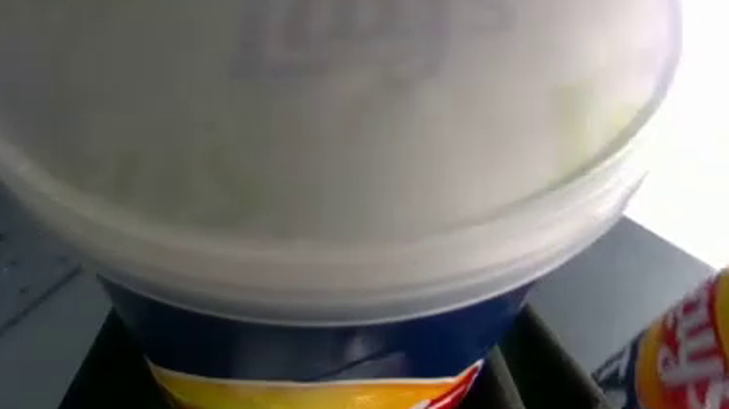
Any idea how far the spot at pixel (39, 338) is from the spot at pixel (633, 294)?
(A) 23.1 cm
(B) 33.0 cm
(B)
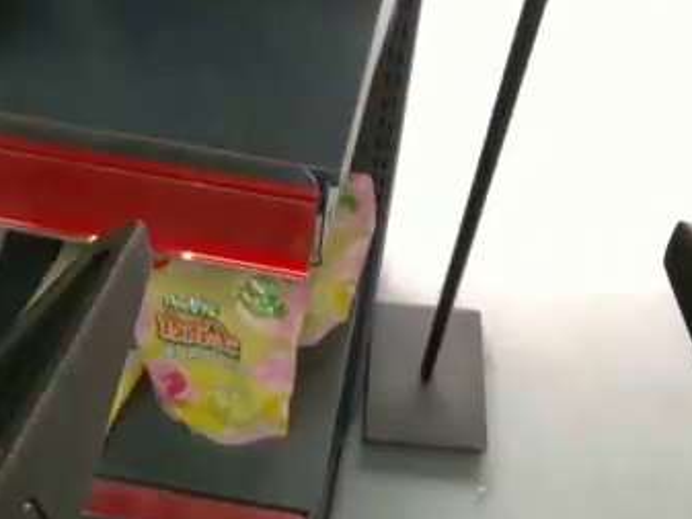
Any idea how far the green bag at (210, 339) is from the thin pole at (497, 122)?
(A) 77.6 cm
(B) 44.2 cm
(B)
